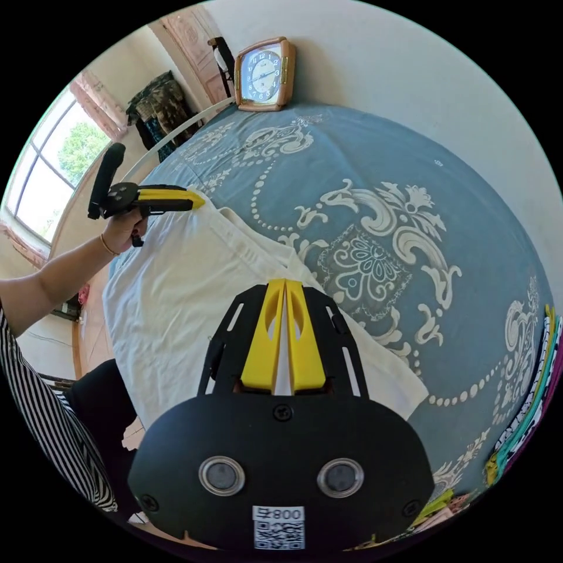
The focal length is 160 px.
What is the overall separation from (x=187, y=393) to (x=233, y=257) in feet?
0.773

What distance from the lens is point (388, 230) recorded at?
0.211 metres

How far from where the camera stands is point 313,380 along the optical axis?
60mm

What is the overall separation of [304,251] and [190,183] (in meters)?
0.433

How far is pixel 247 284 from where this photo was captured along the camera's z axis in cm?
23.4

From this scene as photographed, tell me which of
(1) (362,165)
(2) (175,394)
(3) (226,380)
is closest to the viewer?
(3) (226,380)

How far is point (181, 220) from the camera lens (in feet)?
1.047

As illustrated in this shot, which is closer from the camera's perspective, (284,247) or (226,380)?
(226,380)

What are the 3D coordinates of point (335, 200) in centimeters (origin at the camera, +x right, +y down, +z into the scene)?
(9.2, -14.9, 24.9)

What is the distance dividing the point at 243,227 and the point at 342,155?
273 mm

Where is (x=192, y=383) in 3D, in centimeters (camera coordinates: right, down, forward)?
(-13.9, 15.0, 20.9)

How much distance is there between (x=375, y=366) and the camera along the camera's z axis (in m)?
0.161

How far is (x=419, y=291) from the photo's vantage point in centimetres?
17.7

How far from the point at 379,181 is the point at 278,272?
0.260 metres

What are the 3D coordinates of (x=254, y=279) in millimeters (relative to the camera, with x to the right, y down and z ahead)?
(-39, -11, 234)

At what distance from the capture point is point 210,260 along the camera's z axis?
10.34 inches

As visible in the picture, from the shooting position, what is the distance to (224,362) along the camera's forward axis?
65mm

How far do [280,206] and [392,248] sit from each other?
7.82 inches

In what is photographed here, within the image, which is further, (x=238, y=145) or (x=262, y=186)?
(x=238, y=145)

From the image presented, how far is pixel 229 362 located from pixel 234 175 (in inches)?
16.80

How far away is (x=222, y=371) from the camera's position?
6.1cm

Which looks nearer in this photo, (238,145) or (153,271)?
(153,271)

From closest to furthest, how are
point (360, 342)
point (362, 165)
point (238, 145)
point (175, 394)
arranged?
point (360, 342) → point (175, 394) → point (362, 165) → point (238, 145)
